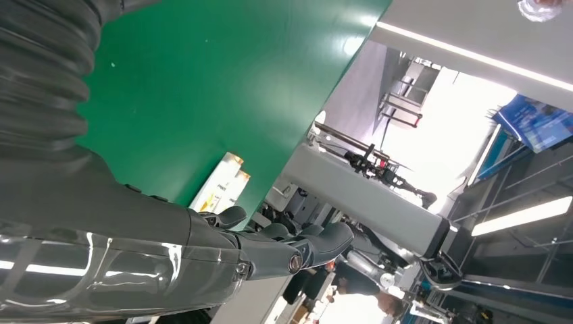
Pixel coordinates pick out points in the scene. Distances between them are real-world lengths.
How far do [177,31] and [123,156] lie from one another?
0.508ft

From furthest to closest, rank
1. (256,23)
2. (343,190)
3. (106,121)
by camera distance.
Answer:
1. (343,190)
2. (256,23)
3. (106,121)

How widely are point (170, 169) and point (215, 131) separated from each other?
90 millimetres

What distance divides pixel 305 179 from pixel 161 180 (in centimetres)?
91.3

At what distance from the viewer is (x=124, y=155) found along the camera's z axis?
1.103 ft

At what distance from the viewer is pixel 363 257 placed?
126.3 centimetres

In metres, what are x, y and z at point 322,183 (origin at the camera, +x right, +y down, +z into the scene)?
(0.159, 0.072, 1.247)

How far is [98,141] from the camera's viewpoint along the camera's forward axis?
30.3cm

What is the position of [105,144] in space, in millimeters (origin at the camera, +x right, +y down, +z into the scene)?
(-194, -24, 312)

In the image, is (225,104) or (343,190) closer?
(225,104)

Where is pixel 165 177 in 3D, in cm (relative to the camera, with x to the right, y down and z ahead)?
(-16.8, 1.6, 40.6)

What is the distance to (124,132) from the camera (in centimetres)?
32.4

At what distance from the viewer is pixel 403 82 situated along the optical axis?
3187 millimetres

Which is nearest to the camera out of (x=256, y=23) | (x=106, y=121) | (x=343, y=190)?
(x=106, y=121)

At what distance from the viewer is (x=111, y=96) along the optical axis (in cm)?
29.4

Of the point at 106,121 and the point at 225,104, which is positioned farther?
the point at 225,104

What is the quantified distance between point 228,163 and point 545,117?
126.10 inches

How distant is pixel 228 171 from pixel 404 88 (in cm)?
319.5

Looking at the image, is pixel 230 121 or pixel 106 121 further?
pixel 230 121

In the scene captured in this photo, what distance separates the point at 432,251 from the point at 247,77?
37.68 inches

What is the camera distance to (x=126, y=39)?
0.280 m

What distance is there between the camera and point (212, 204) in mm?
466

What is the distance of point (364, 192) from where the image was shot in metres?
1.184
